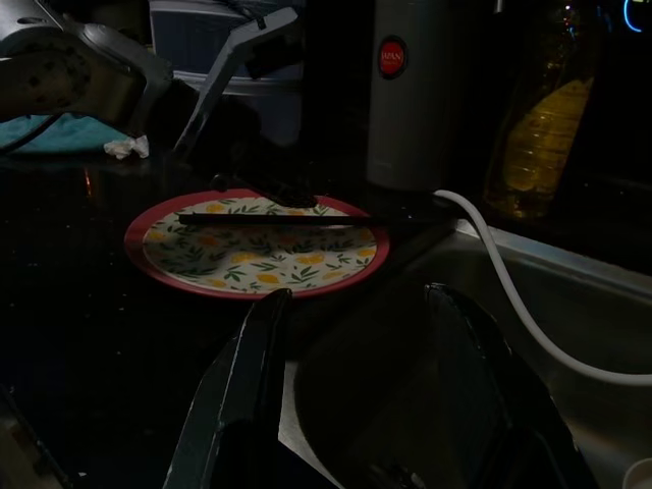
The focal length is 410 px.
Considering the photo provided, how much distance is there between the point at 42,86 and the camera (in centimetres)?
24.2

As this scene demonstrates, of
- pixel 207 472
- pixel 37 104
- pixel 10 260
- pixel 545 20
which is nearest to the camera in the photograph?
pixel 207 472

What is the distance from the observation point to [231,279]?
0.980 ft

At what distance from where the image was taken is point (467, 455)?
7.7 centimetres

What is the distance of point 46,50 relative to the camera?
238 millimetres

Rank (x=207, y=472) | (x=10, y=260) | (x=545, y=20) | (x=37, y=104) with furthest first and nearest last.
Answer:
1. (x=545, y=20)
2. (x=10, y=260)
3. (x=37, y=104)
4. (x=207, y=472)

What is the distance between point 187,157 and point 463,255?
316mm

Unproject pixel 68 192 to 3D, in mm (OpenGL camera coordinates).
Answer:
(-275, 50, -437)

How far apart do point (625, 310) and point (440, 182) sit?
239 millimetres

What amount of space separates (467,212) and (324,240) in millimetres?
224

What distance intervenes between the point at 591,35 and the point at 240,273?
1.349ft

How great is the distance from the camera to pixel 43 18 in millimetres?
245

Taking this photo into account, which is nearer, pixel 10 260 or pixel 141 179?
pixel 10 260

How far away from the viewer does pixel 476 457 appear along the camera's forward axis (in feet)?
0.241

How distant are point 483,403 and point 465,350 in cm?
1.3

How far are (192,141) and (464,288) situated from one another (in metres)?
0.328

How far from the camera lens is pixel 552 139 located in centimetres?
45.0

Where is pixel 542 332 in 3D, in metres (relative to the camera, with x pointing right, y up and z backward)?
(0.230, -0.100, -0.429)

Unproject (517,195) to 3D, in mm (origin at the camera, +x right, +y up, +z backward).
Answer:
(231, 52, -488)

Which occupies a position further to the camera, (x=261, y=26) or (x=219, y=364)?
(x=261, y=26)

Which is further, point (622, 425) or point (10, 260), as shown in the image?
point (622, 425)

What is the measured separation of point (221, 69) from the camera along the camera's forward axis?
267 millimetres

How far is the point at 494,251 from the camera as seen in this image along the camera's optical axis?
452 millimetres
